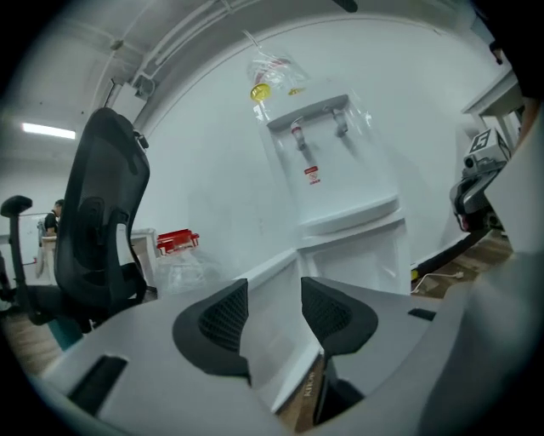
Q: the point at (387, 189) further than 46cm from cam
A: no
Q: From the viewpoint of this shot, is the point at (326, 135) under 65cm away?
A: yes
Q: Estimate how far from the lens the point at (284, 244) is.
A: 61.2cm
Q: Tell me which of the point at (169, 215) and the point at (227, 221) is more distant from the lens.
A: the point at (169, 215)
